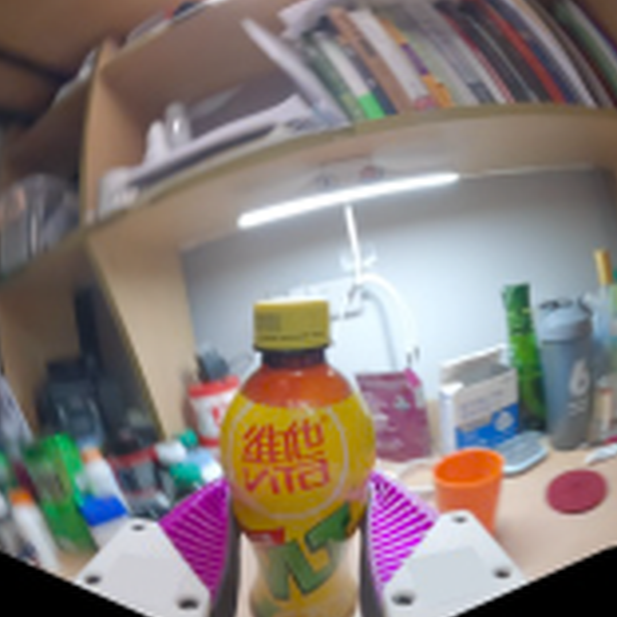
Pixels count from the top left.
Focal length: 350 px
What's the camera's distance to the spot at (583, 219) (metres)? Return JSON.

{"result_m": 0.609}

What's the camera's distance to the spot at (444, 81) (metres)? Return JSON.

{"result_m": 0.357}

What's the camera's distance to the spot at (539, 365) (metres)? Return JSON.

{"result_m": 0.459}

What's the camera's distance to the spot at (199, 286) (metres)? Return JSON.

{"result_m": 0.822}

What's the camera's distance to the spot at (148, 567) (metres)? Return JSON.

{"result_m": 0.063}

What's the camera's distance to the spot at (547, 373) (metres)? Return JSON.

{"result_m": 0.406}

